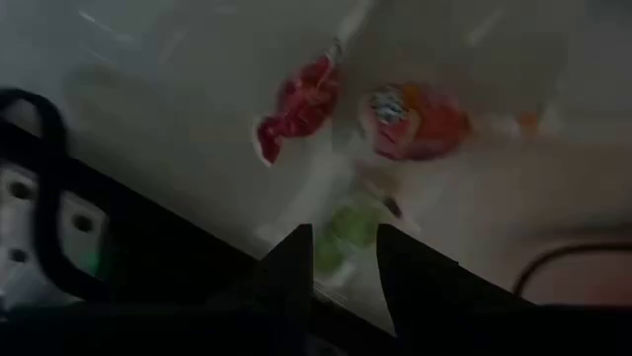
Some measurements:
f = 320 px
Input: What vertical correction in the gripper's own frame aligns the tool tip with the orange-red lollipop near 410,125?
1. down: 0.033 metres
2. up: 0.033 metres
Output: 2
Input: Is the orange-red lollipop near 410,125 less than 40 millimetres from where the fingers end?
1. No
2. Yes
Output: 1
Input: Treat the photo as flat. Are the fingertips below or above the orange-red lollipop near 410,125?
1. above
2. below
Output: 2
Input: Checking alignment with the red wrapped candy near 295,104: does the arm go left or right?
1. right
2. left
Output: 2
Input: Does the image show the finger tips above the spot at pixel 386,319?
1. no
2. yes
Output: 2
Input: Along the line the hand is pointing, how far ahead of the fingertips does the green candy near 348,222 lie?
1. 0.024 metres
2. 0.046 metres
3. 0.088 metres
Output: 2
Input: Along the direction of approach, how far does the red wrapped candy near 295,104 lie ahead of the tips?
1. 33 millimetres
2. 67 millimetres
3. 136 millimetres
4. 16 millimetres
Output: 1
